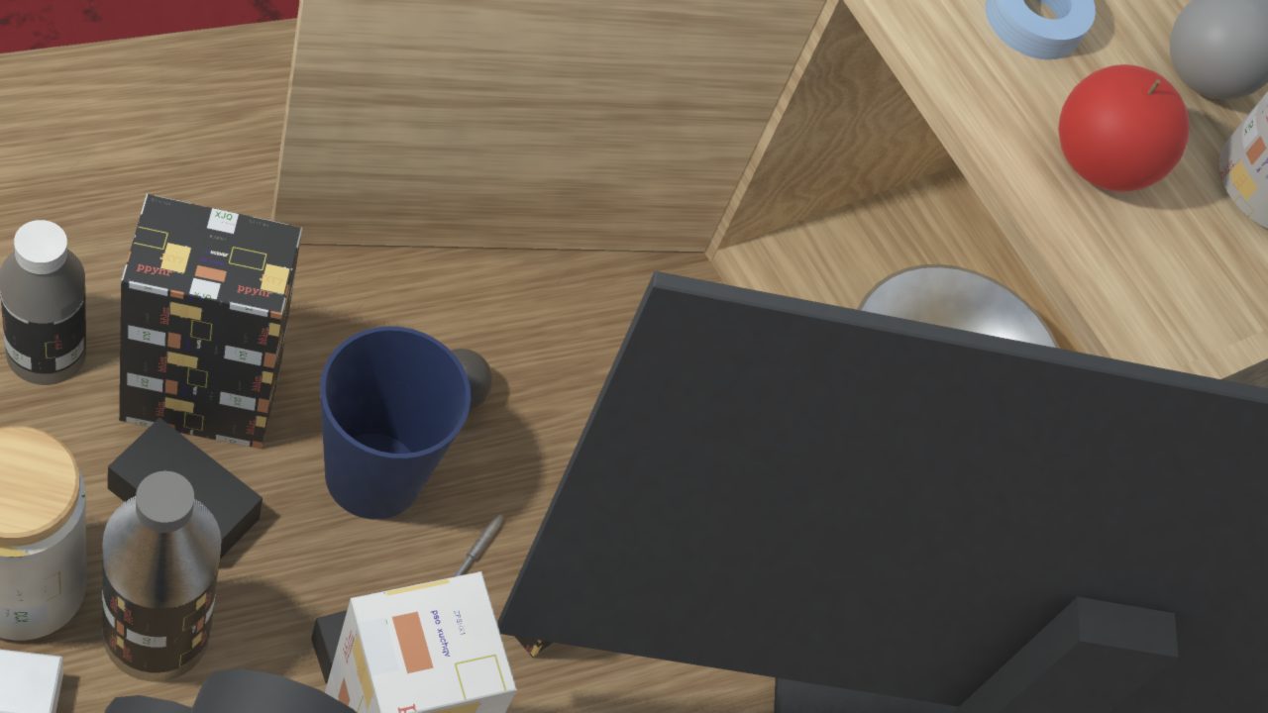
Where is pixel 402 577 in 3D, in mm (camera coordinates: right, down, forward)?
(-147, 141, 1238)

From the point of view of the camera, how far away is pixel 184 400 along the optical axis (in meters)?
1.215

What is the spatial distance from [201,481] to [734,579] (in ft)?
1.205

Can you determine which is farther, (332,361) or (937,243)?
(937,243)

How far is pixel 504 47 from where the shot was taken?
1180 millimetres

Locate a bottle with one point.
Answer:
(44, 305)

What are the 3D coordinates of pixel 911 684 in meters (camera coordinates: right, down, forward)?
(0.163, 0.192, 1.137)

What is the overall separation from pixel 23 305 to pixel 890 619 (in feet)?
1.795

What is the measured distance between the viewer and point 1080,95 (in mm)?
1085

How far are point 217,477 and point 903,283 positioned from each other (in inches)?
19.75

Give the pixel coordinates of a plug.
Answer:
(480,543)

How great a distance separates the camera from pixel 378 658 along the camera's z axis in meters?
1.000

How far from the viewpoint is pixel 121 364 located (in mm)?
1185

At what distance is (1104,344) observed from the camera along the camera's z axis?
106.2 centimetres

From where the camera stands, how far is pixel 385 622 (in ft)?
3.314

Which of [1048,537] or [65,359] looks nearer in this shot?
[1048,537]

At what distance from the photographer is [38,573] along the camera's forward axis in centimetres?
108.1

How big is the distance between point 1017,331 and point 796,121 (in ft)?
0.800
